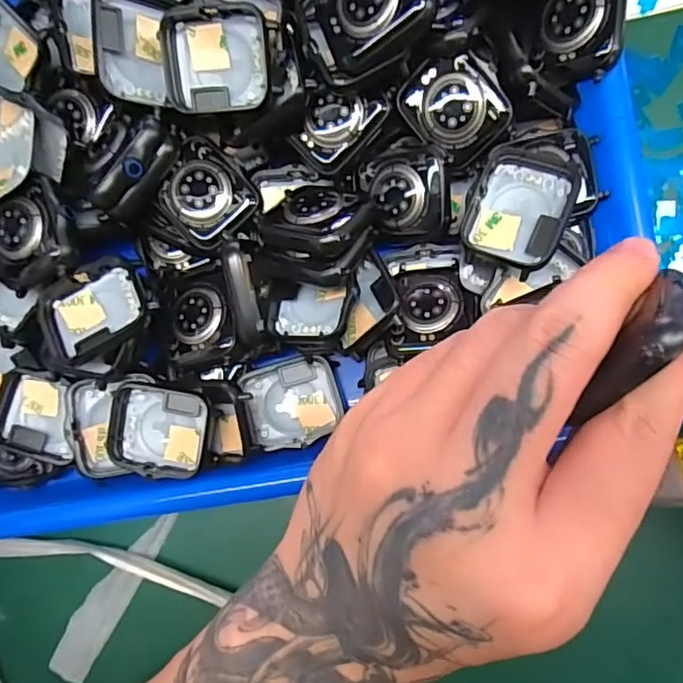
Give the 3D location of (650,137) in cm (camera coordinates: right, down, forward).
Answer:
(13.7, -8.8, 24.1)

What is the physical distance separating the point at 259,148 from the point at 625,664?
28.2cm

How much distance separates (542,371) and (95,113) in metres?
0.23

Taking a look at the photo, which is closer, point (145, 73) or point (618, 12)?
point (618, 12)

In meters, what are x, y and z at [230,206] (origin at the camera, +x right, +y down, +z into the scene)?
(-0.045, -0.055, 0.245)

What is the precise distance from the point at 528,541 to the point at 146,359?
0.20m

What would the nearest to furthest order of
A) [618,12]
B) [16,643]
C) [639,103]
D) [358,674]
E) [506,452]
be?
[506,452]
[358,674]
[618,12]
[639,103]
[16,643]

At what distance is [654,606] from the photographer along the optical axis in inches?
8.69

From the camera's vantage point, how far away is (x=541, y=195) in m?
0.22

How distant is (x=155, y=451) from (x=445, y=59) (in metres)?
0.20

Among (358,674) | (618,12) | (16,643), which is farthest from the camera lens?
(16,643)

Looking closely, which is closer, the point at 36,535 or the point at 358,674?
the point at 358,674

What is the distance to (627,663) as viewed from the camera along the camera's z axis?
0.717ft

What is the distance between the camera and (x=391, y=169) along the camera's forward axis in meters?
0.24

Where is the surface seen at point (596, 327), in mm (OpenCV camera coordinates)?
(54, -3, 112)

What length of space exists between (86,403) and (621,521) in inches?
8.65

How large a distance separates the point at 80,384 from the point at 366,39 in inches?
7.12

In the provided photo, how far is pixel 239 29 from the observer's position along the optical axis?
23.3 cm

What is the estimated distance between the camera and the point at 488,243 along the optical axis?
220 millimetres

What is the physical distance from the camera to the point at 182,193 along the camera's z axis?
24.3 centimetres

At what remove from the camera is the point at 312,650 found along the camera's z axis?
5.81 inches

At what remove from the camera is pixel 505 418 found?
10.9 cm
